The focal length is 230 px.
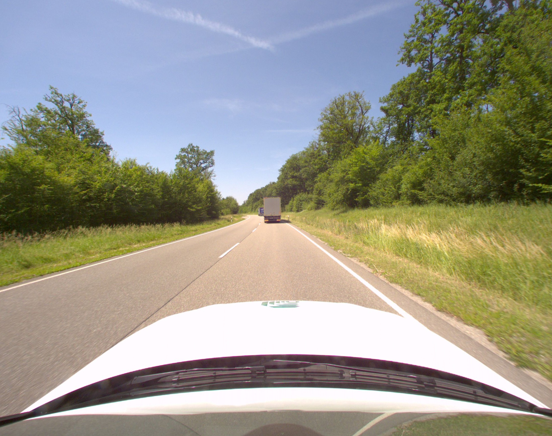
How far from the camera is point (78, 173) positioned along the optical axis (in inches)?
655

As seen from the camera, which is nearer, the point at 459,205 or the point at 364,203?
the point at 459,205

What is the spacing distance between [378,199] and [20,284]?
22538mm

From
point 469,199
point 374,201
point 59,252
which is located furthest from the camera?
point 374,201

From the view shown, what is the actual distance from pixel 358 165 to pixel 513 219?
1679 cm

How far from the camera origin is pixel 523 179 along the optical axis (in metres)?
8.89

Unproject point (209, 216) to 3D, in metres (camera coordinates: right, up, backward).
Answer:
(-13.65, 0.37, -48.50)

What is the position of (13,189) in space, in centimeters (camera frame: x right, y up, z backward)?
(-1454, 159, -1302)

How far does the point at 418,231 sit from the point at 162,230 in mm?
18547

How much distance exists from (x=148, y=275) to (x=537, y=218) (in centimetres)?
1052

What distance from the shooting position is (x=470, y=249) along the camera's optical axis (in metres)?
5.59

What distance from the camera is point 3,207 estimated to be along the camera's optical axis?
1218 centimetres

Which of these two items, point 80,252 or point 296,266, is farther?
point 80,252

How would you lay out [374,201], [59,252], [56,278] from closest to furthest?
[56,278], [59,252], [374,201]

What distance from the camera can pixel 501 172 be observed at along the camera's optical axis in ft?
32.8

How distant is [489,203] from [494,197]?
0.29 metres

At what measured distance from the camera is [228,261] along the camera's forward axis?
771 cm

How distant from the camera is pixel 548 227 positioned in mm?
5736

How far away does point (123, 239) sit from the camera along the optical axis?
531 inches

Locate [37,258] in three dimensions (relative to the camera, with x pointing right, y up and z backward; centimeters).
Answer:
(-865, -144, -858)

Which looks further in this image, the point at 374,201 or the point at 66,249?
the point at 374,201

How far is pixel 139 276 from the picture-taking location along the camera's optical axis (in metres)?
5.92

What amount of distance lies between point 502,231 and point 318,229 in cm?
1566
